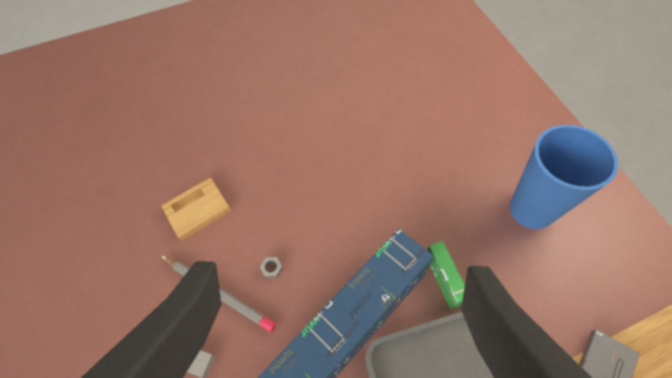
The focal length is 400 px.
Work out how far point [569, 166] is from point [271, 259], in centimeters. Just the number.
30.5
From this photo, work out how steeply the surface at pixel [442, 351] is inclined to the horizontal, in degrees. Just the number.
0
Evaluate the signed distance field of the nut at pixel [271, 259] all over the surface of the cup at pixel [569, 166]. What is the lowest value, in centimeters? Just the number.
24.4
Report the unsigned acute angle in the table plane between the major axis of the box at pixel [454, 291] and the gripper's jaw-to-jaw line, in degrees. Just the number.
70
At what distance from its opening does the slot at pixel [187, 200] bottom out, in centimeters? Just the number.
0.8
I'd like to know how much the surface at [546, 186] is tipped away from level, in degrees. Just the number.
84
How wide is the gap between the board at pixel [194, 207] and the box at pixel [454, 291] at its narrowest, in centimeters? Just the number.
21.5
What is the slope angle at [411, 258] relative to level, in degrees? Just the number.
0
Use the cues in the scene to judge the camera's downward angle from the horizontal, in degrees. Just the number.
61
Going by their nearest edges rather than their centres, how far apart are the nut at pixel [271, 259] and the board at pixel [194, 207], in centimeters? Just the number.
7.5
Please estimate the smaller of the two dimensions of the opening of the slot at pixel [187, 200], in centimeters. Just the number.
1.3
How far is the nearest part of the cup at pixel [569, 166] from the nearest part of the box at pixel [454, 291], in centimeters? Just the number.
8.7
